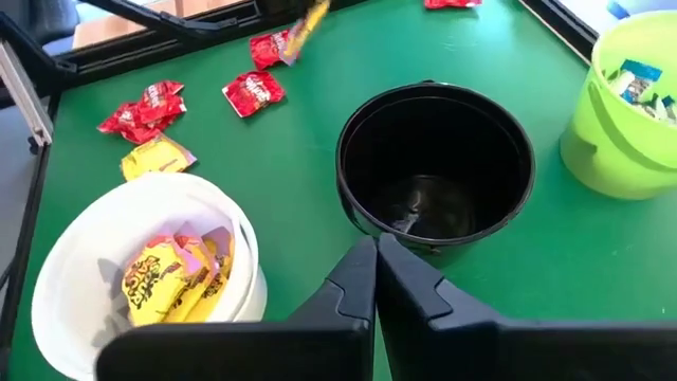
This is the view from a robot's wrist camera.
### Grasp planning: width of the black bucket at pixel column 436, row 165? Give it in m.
About 0.142m.

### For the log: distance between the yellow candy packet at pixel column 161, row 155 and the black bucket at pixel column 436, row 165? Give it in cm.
About 33.2cm.

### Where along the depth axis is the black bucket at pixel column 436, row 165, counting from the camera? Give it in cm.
About 35.9cm.

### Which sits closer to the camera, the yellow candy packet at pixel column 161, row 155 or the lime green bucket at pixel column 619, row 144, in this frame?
The lime green bucket.

